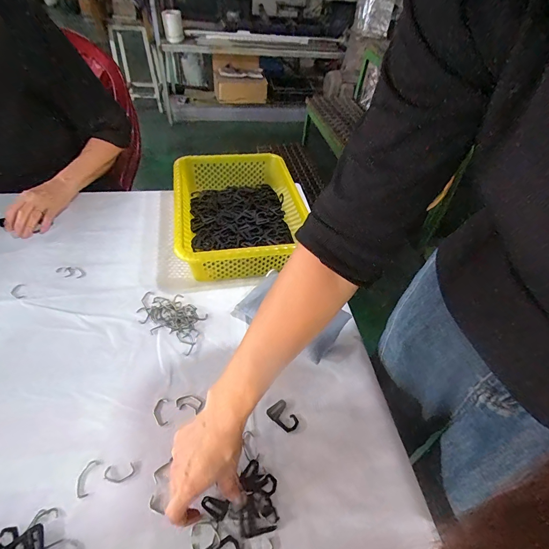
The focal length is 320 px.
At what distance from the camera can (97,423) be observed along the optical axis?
16.32 inches

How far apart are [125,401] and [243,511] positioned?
0.675ft

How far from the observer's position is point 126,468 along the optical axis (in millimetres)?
382

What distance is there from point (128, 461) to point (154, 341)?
16.8cm

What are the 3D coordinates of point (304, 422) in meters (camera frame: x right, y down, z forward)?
(0.041, 0.202, 0.436)

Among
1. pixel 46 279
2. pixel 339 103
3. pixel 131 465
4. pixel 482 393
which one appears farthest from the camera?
pixel 339 103

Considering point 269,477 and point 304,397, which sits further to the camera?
point 304,397

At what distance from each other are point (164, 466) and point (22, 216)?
22.57 inches

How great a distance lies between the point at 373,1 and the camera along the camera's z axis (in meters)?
1.896

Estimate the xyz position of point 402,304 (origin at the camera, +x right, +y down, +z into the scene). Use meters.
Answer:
(0.188, 0.043, 0.468)

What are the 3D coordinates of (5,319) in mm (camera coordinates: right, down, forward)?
(-428, 72, 509)

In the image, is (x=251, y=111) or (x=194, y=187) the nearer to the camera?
(x=194, y=187)

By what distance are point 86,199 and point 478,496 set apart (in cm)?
87.0

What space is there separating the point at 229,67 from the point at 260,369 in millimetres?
2725

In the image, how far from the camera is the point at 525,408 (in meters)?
0.299

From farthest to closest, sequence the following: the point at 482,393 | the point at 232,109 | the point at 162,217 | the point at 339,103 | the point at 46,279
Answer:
the point at 232,109, the point at 339,103, the point at 162,217, the point at 46,279, the point at 482,393

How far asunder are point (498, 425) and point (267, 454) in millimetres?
262

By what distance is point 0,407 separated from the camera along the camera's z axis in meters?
0.420

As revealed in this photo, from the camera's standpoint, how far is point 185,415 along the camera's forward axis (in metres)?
0.431

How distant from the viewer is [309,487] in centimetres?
38.6

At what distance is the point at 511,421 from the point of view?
31.8cm

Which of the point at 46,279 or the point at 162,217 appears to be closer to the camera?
the point at 46,279

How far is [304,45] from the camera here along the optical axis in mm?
2336
